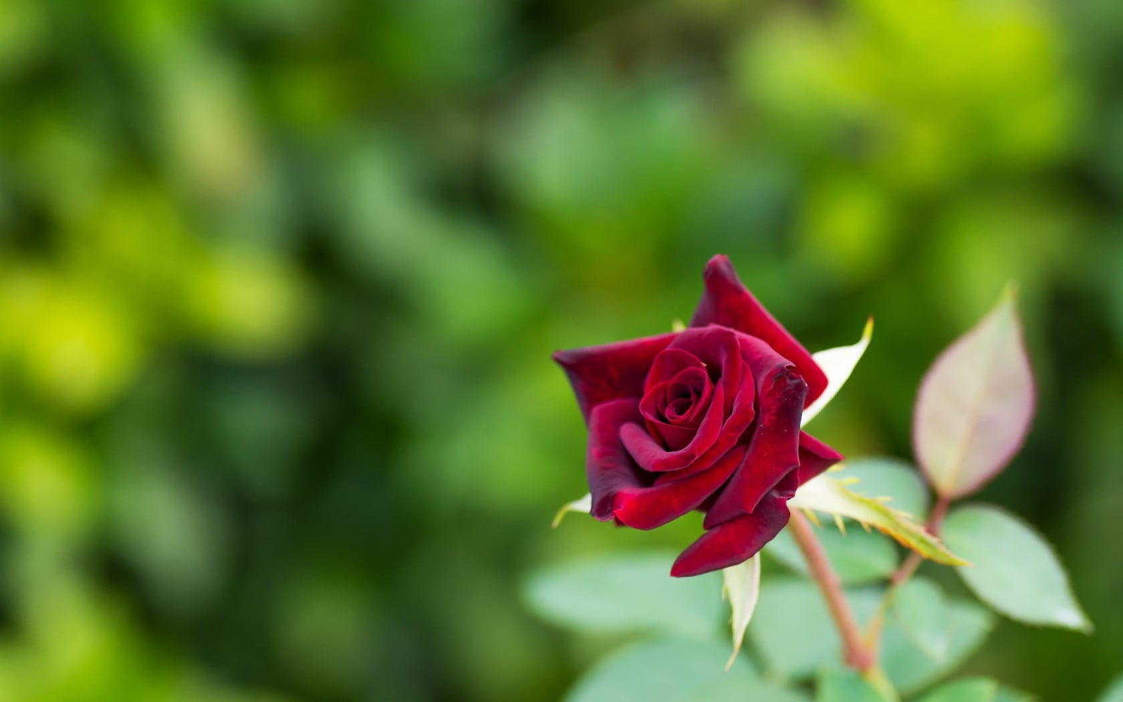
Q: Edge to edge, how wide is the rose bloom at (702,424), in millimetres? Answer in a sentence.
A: Width-wise, the rose bloom at (702,424) comes in at 70 mm.
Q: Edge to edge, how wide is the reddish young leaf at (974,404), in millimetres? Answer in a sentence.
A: Width-wise, the reddish young leaf at (974,404) comes in at 29 mm.
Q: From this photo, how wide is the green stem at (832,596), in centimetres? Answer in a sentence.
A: For the green stem at (832,596), the width is 0.4 cm.
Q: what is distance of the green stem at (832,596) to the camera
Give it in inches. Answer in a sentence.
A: Relative to the camera, the green stem at (832,596) sits at a depth of 15.3 in.
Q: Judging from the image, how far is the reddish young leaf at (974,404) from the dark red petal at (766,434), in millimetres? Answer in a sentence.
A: A string stretched from the reddish young leaf at (974,404) to the dark red petal at (766,434) would measure 91 mm.
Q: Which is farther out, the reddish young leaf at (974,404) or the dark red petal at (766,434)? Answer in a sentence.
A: Ranking the reddish young leaf at (974,404) and the dark red petal at (766,434) by depth, the farther comes out as the reddish young leaf.
